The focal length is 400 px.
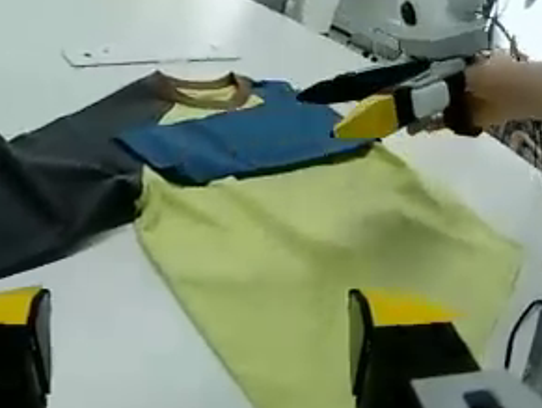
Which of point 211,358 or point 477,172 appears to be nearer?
point 211,358

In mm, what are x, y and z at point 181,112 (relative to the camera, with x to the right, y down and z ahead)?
(-93, -96, 398)

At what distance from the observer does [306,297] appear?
26.5cm

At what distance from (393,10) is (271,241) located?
17.149 feet

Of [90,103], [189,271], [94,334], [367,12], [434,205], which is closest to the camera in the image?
[94,334]

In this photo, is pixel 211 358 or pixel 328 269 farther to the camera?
pixel 328 269

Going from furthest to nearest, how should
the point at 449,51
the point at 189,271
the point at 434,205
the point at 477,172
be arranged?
1. the point at 477,172
2. the point at 434,205
3. the point at 449,51
4. the point at 189,271

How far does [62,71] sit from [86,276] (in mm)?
294

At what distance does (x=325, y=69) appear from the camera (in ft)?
2.331

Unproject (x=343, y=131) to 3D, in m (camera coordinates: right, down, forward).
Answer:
(0.050, -0.047, 0.260)

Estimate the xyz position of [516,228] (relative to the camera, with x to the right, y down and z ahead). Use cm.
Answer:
(33.9, 5.0, 46.3)

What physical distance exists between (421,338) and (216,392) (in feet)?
0.448

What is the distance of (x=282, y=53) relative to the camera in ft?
2.339

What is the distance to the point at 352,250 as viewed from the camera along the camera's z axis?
319 mm

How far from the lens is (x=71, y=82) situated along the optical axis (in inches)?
14.95

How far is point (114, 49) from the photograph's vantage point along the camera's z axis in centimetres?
48.2

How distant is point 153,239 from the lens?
0.845 feet

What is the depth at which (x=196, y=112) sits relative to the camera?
1.340ft

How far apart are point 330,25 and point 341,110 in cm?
496.2

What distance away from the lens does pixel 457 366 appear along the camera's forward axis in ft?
0.263

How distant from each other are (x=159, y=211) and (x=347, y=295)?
0.149 metres

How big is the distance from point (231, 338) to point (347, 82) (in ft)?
0.814

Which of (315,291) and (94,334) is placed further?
(315,291)
